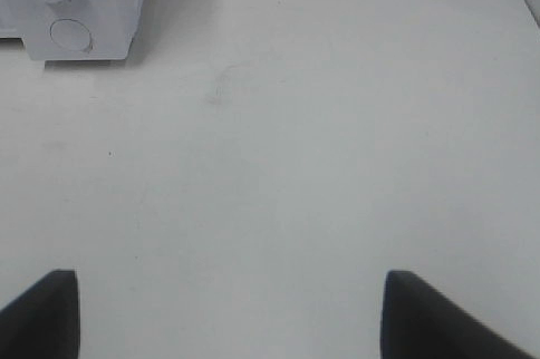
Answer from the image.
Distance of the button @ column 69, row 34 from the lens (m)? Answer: About 0.50 meters.
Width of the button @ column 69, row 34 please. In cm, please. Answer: About 4 centimeters.
